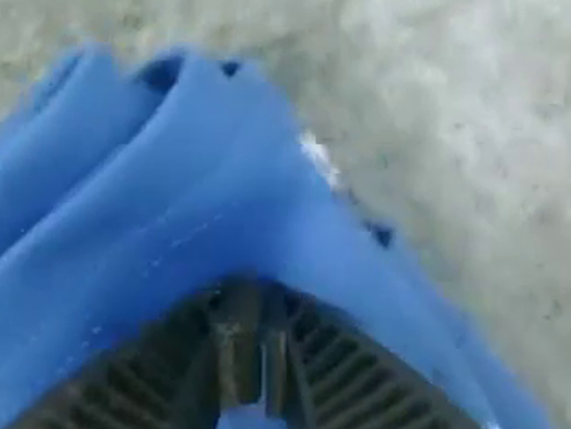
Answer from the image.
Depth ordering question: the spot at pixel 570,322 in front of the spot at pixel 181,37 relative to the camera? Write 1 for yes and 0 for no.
0

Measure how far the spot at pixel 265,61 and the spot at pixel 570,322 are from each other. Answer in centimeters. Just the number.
8.0

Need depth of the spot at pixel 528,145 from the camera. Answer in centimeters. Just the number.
15.3

